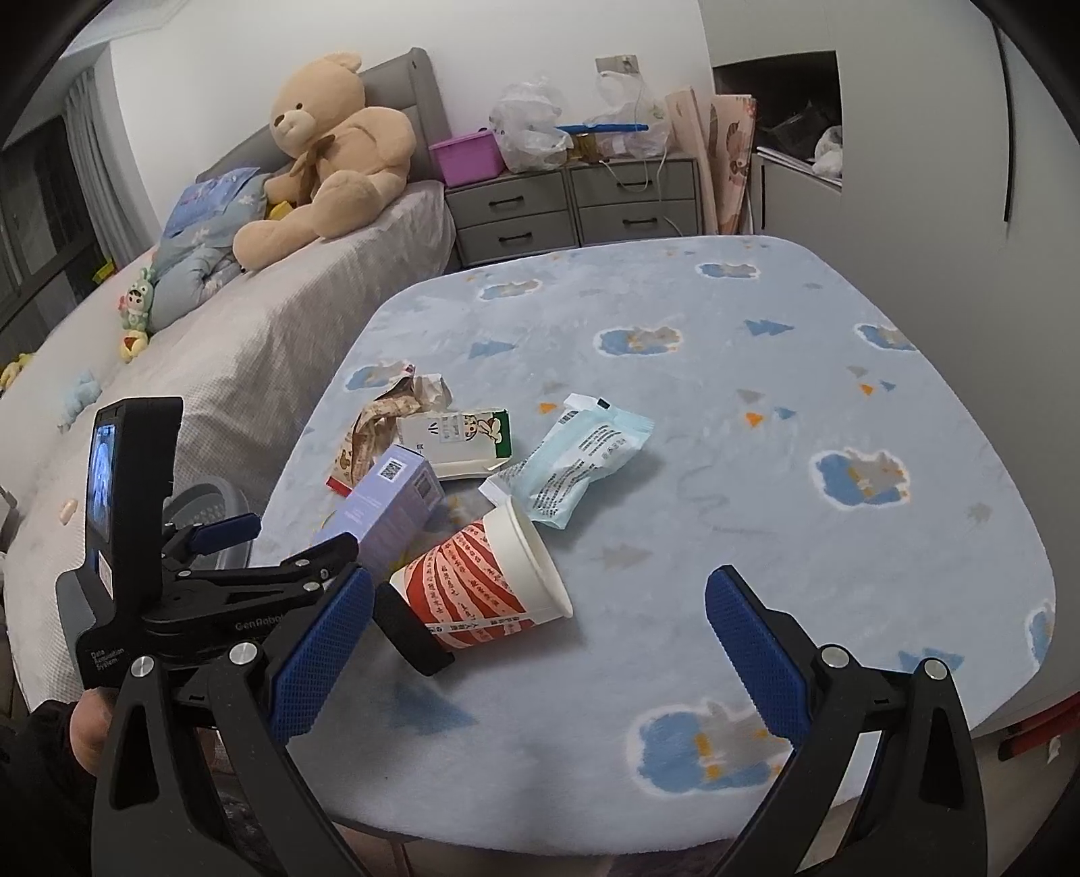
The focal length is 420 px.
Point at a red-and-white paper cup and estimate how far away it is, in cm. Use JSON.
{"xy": [493, 583], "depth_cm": 18.4}
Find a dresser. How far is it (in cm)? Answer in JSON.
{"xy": [624, 199], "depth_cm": 127.7}
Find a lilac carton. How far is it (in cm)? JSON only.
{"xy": [391, 504], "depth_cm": 22.2}
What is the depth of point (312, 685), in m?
0.070
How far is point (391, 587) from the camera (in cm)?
19.5
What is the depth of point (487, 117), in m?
1.349
